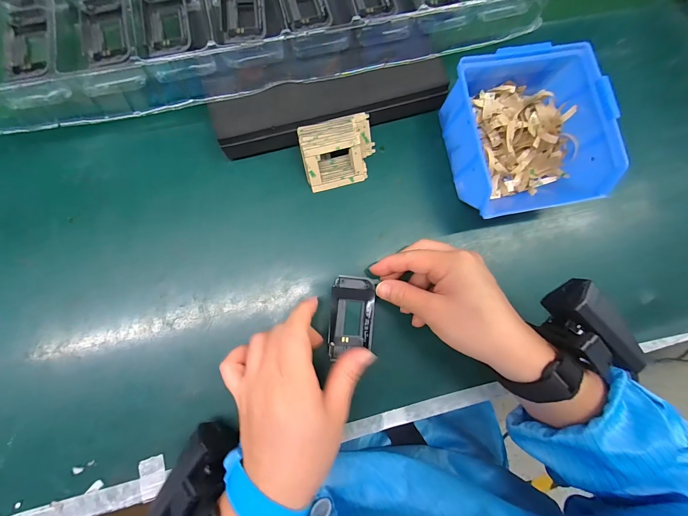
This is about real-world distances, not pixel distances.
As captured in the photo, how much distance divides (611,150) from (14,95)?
1.616 ft

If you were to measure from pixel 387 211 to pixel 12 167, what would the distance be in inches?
13.66

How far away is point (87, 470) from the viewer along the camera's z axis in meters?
0.247

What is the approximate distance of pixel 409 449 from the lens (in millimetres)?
313

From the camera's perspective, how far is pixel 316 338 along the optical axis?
266 millimetres

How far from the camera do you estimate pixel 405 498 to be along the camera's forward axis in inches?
9.19

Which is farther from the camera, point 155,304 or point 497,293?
point 155,304

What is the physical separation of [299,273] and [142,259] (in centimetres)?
14.3

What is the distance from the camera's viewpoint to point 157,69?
0.261 m

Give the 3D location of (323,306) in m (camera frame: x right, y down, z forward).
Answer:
(-0.019, 0.045, 0.280)

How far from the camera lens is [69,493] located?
242mm

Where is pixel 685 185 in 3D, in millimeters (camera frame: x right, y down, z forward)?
(408, -86, 362)

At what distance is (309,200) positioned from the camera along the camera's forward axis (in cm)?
29.1

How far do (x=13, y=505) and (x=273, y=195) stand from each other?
32.2cm

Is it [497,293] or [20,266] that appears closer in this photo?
[497,293]

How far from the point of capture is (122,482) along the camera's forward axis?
24.8cm

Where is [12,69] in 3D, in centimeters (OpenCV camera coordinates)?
(-26.9, -15.3, 24.5)

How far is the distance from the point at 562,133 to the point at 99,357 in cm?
46.6

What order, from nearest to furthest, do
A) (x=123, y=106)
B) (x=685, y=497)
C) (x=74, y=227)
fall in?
(x=685, y=497), (x=123, y=106), (x=74, y=227)

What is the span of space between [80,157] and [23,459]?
0.260 meters

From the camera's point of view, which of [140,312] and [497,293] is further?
[140,312]

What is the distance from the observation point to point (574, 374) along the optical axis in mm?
206

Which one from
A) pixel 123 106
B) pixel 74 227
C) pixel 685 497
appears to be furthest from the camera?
pixel 74 227
